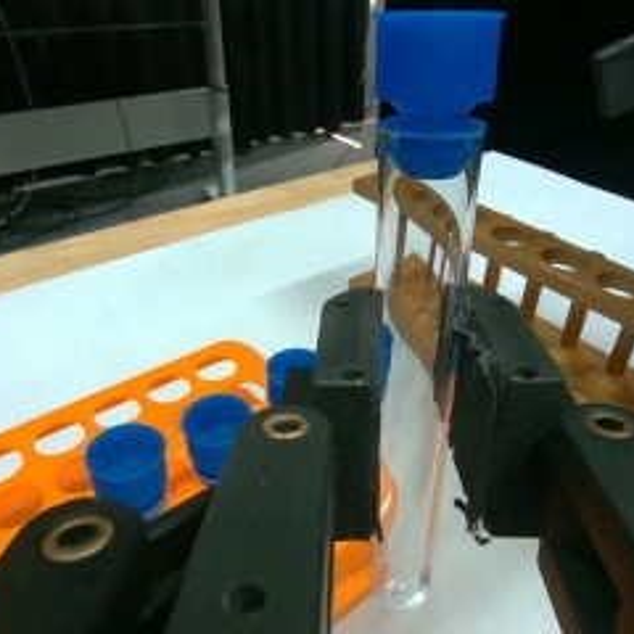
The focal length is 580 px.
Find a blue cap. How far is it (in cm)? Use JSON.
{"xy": [212, 418], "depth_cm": 13.6}
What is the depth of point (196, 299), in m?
0.386
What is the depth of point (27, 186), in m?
1.937
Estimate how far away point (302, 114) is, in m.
2.519
